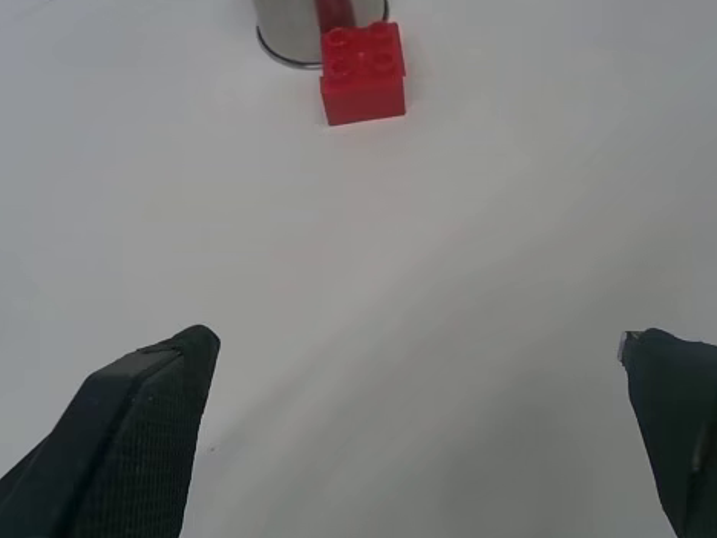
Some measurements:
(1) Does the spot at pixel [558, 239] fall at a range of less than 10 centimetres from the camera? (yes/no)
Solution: No.
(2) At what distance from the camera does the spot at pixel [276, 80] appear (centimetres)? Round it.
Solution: 27 centimetres.
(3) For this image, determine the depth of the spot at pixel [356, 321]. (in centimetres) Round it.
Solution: 21 centimetres.
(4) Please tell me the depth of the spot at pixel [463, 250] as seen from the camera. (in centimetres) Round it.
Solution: 21 centimetres.
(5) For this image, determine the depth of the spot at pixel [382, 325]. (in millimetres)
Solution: 205 millimetres.
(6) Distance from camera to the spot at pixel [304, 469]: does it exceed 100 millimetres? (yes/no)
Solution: Yes.
